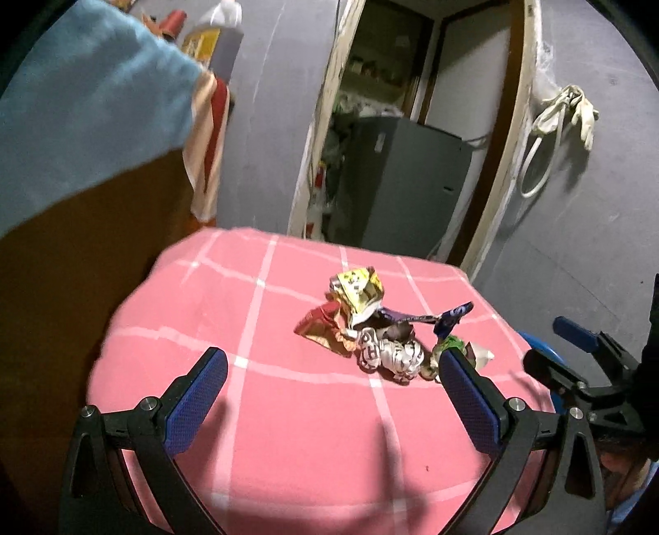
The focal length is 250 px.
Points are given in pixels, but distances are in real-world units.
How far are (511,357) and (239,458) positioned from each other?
1.005ft

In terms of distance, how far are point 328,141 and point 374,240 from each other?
78.8cm

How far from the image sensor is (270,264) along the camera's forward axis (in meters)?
0.292

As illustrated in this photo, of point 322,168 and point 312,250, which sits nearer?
point 312,250

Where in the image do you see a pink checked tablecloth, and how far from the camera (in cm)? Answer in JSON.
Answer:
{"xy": [247, 412], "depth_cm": 13.9}

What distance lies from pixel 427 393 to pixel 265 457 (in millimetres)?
140

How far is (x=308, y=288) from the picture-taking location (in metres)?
0.284

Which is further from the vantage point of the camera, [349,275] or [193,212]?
[193,212]

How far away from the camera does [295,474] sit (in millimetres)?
114

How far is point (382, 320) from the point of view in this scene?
0.879 ft

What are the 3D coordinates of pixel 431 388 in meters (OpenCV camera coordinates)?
(0.087, 0.097, 0.194)

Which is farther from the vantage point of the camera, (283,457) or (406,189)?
(406,189)

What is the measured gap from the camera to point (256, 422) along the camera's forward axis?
0.135 m

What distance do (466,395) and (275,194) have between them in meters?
0.653

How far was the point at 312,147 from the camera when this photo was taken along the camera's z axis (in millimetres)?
597

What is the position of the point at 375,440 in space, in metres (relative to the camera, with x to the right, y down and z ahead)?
(0.030, 0.110, 0.143)

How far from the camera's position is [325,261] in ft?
1.148

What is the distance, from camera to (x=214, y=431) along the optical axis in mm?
119
